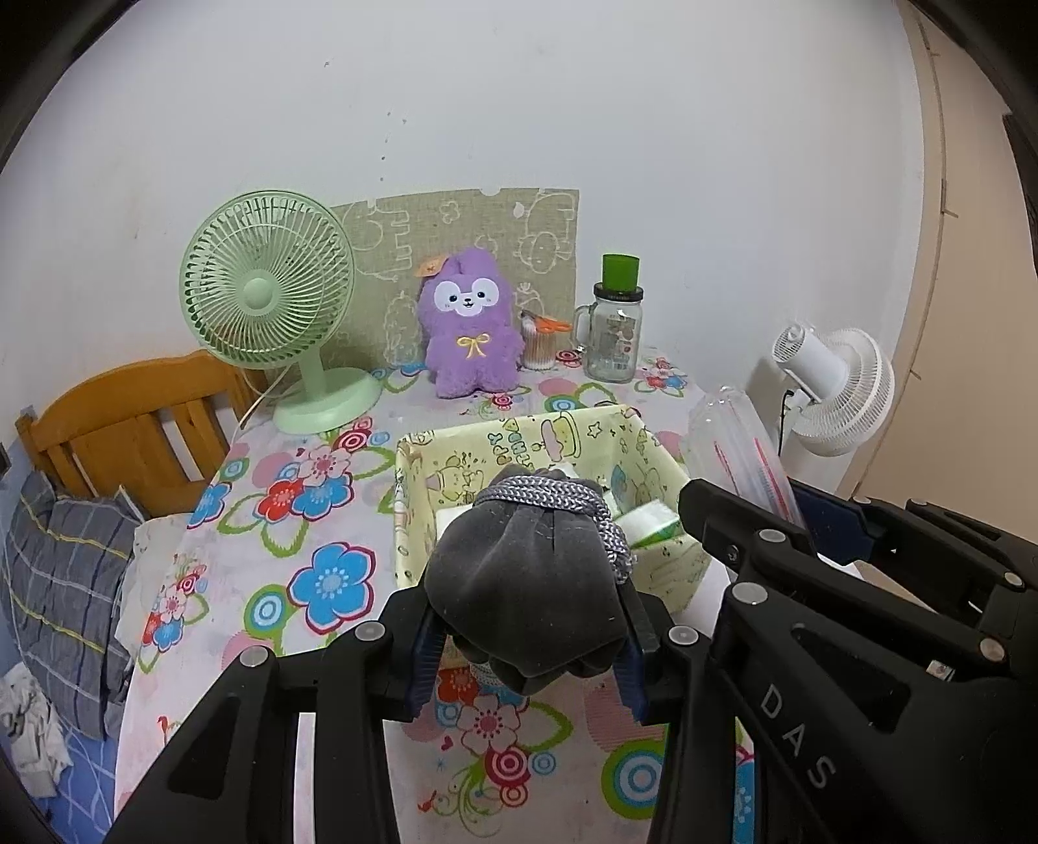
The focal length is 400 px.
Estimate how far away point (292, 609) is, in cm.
27.6
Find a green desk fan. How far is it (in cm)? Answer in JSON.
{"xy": [268, 268], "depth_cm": 31.7}
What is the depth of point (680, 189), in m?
0.540
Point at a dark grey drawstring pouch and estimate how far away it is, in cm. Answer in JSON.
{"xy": [524, 575], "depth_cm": 8.6}
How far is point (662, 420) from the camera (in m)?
0.497
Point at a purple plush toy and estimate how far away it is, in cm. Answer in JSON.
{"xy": [473, 352], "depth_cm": 51.9}
